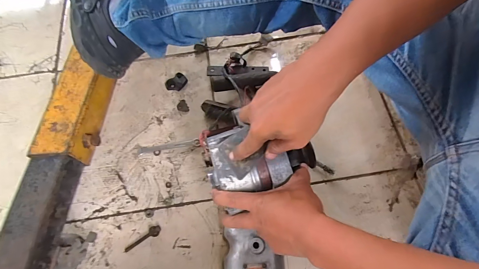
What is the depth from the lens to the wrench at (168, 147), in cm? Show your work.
Edges: (137, 153), (199, 143)
Physical span across the view ~ 14.5 cm
Span in the image = sqrt((199 - 137)**2 + (153 - 143)**2) = 63 px
Focal length ~ 280 px
Depth = focal length * physical span / span in the image = 280 * 14.5 / 63 = 64.4 cm
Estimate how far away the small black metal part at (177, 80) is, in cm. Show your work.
Edges: (167, 89), (185, 76)
Physical span across the view ~ 5.8 cm
Span in the image = sqrt((185 - 167)**2 + (89 - 76)**2) = 22 px
Depth = focal length * physical span / span in the image = 280 * 5.8 / 22 = 73.8 cm
